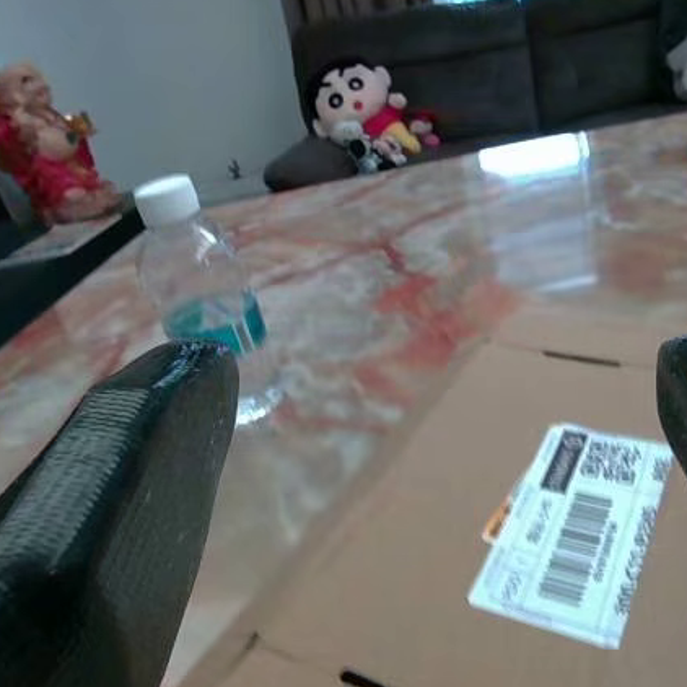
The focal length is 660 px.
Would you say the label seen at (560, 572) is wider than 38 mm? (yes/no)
Yes.
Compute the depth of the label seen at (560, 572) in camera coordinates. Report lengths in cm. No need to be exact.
23 cm.
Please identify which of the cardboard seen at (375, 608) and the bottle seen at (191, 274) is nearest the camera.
The cardboard.
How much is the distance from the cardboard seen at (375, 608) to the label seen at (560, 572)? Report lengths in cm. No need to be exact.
6 cm.
